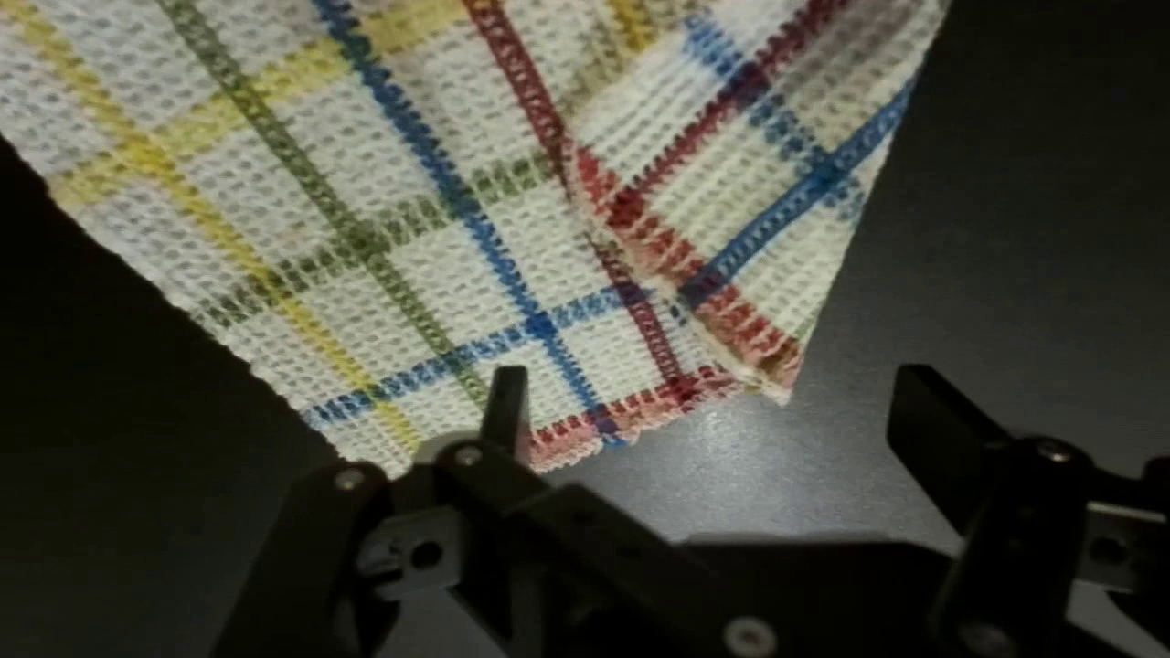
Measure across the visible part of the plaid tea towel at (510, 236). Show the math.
Physical span ≈ 18.9 cm
Endpoints: (90, 236), (852, 236)
Span in the image = 852 − 90 = 762 px
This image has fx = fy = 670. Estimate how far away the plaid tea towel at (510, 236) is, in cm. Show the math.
Depth = focal length × physical span ÷ span in the image = 670 × 18.9 ÷ 762 = 16.6 cm
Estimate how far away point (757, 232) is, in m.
0.172
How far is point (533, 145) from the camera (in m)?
0.159
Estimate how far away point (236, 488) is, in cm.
21.9
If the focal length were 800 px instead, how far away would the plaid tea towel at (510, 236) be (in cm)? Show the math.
Depth = focal length × physical span ÷ span in the image = 800 × 18.9 ÷ 762 = 19.8 cm
